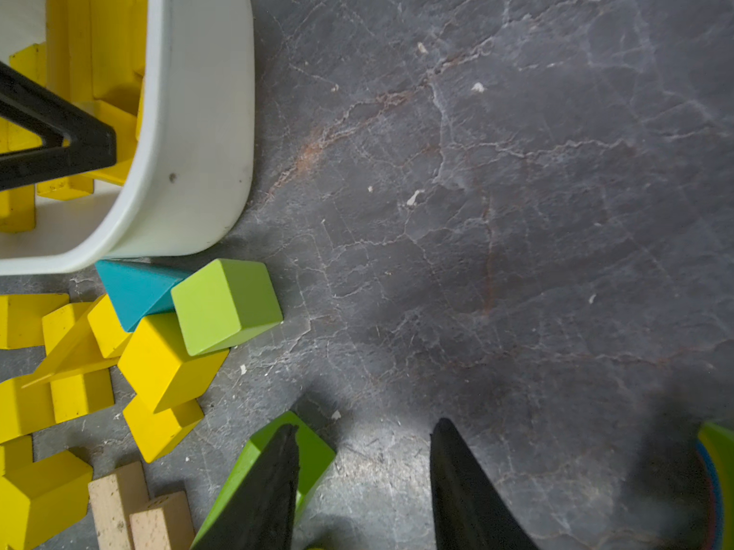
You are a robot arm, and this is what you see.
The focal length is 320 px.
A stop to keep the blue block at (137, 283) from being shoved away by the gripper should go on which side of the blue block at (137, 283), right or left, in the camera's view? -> Left.
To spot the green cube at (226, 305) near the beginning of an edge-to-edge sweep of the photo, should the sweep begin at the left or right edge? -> Left.
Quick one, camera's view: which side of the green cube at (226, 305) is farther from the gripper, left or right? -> Left.
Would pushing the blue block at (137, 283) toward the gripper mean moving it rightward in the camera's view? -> Yes.
